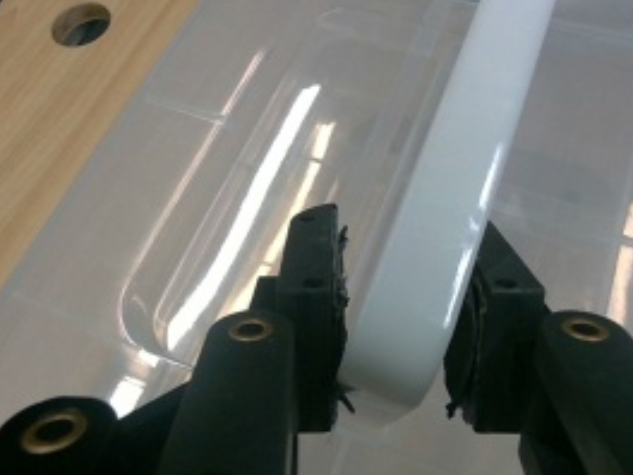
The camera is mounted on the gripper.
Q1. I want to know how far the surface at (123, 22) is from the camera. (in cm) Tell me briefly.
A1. The camera is separated from the surface at (123, 22) by 43 centimeters.

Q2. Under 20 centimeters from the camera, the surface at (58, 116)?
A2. No

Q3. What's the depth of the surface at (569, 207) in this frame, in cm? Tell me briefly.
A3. From the viewpoint of this photo, the surface at (569, 207) is 31 centimeters away.

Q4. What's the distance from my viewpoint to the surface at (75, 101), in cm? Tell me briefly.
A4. The z-distance from the camera to the surface at (75, 101) is 40 centimeters.

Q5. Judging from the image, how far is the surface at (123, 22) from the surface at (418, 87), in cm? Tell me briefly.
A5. Straight-line distance, the surface at (123, 22) to the surface at (418, 87): 25 centimeters.

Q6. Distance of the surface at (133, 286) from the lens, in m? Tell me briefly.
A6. Relative to the camera, the surface at (133, 286) sits at a depth of 0.33 meters.

